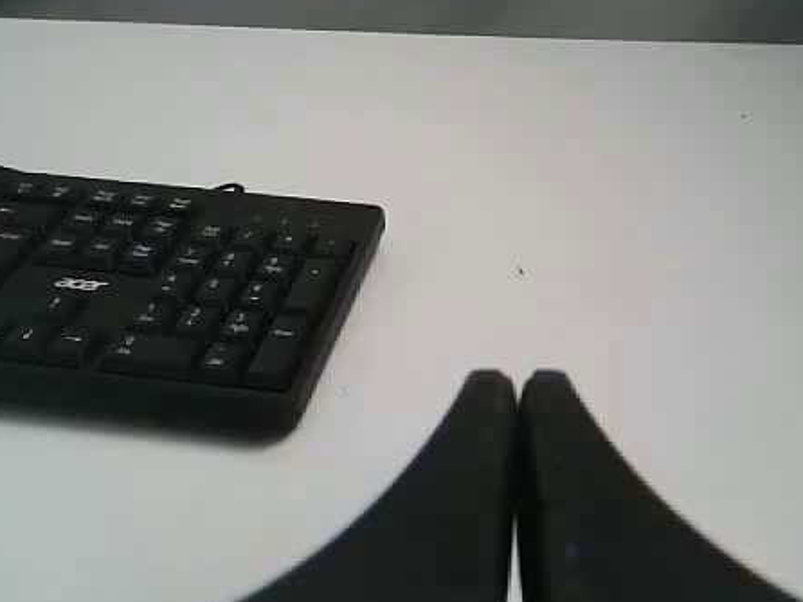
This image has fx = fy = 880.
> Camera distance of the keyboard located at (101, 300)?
37.6 centimeters
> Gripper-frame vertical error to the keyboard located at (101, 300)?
8.4 centimeters down
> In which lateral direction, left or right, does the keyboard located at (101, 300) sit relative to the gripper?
Left
